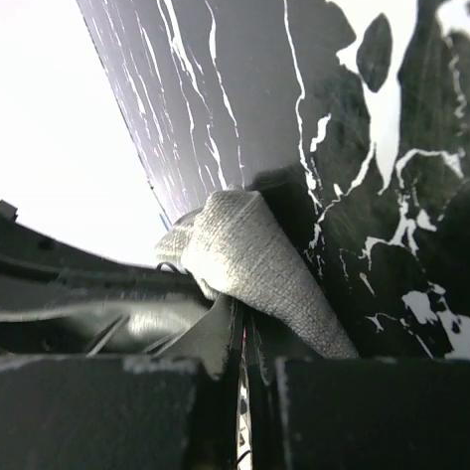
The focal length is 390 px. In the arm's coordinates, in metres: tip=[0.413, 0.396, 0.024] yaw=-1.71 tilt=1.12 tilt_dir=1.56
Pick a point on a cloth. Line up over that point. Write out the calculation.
Cloth: pixel (232, 243)
Going straight down, the gripper lands at: (243, 286)
Gap right in the picture: about 0.007 m, ignoring height (the point only appears left of the landing spot because of the viewpoint)
Gap up in the picture: about 0.044 m
Picture right, in the arm's axes = (cos(yaw), sin(yaw)) = (cos(-1.71), sin(-1.71)) = (-0.139, -0.990)
Picture up, in the arm's axes = (-sin(yaw), cos(yaw)) = (0.990, -0.139)
Move = gap right * picture right + gap up * picture up = 0.007 * (-0.139, -0.990) + 0.044 * (0.990, -0.139) = (0.043, -0.013) m
Goal = tip + move = (0.413, 0.396) + (0.043, -0.013) = (0.456, 0.383) m
Distance to move = sqrt(0.043^2 + (-0.013)^2) = 0.045 m
Lined up to begin with (within 0.02 m)? 0.045 >= 0.02, so no
